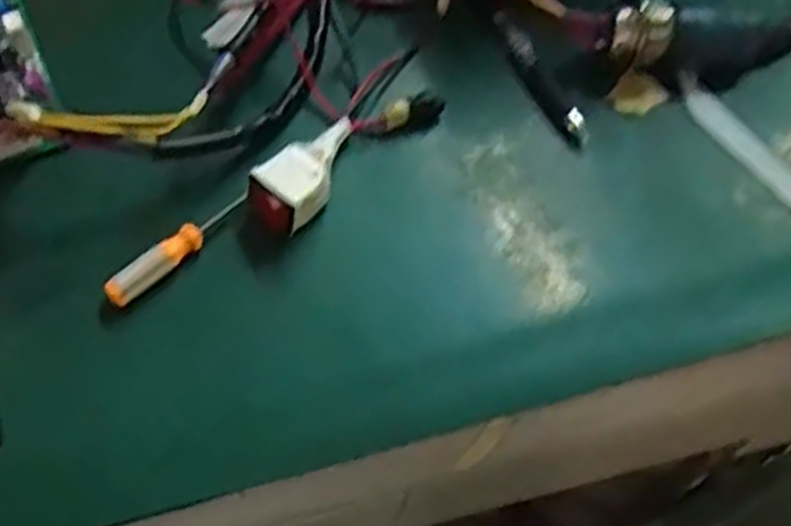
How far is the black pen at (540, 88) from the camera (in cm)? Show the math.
Edge pixels: (493, 14), (584, 143)
True size across the line of sight ~ 8.9 cm
Apparent size = sqrt((584 - 493)**2 + (143 - 14)**2) = 158 px
Focal length ~ 830 px
Depth = focal length * true size / apparent size = 830 * 8.9 / 158 = 46.8 cm
